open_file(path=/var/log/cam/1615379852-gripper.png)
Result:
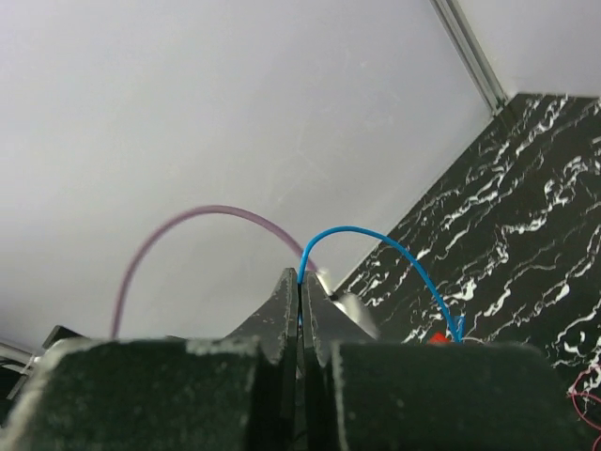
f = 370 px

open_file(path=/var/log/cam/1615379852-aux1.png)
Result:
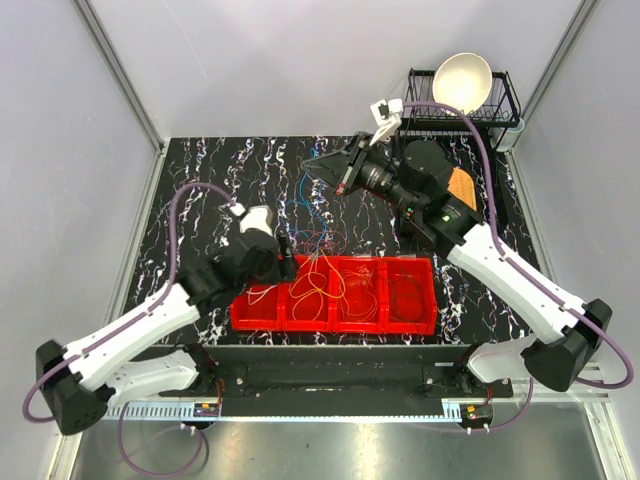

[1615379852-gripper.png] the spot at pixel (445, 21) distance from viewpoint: 71 centimeters.
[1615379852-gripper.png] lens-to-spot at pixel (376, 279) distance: 73 centimeters.
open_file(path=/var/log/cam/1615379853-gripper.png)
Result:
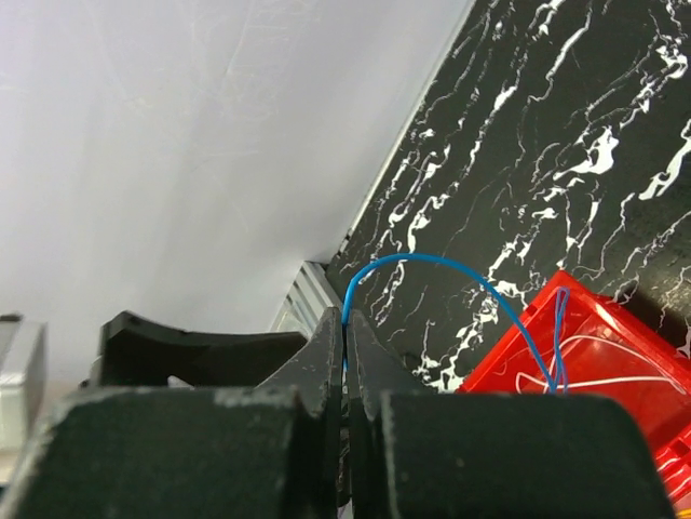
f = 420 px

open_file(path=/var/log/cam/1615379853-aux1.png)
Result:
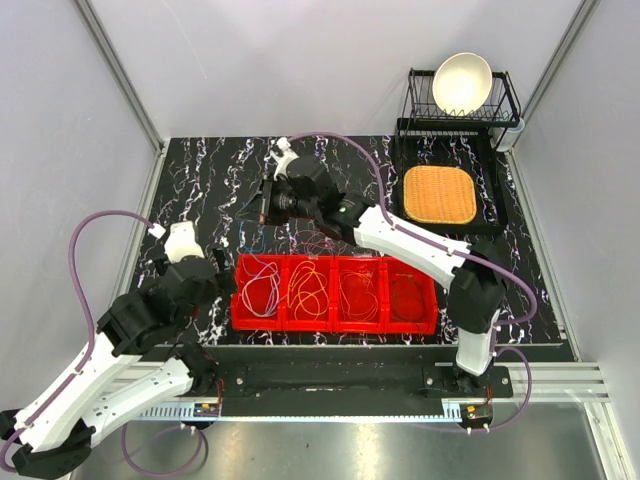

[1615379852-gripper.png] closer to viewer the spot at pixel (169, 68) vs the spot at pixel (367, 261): The spot at pixel (169, 68).
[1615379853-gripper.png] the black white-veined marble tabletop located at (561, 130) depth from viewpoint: 38 centimeters.
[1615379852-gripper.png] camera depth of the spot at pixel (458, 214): 69 centimeters.
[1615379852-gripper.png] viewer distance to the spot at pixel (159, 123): 62 centimeters.
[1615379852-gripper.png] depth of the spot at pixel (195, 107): 63 centimeters.
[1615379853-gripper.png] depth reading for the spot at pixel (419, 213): 51 centimeters.
